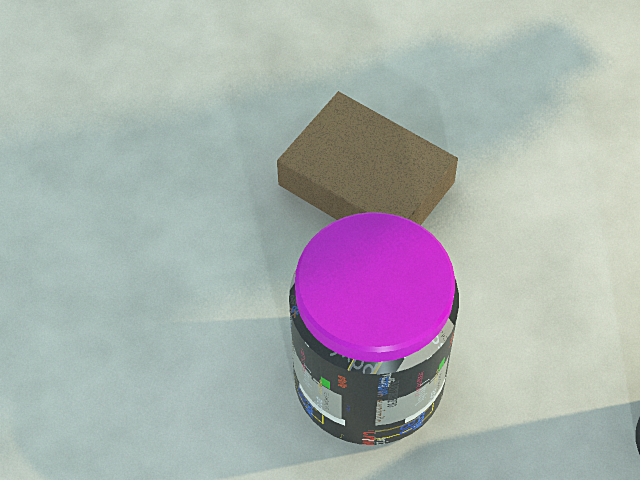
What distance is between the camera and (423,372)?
0.650 meters

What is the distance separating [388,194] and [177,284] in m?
0.143

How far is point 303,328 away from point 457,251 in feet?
0.580

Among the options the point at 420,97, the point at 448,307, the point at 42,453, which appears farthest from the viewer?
the point at 420,97

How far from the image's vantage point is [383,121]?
2.638 ft

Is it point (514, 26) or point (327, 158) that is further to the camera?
point (514, 26)

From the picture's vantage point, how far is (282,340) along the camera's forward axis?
2.482ft

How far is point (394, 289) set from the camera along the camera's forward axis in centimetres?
63.5

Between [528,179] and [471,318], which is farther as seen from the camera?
[528,179]

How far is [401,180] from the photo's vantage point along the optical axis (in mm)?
780

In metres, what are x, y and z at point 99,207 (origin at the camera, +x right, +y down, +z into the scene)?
(-0.143, -0.021, 0.807)

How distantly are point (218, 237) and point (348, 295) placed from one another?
0.182 metres

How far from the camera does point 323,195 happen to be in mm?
786

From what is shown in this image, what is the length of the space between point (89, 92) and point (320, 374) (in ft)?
1.006

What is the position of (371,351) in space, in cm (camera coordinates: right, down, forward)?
(2.6, 5.5, 61.9)

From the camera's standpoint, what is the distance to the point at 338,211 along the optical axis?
2.591ft

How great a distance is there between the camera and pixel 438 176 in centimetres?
78.2
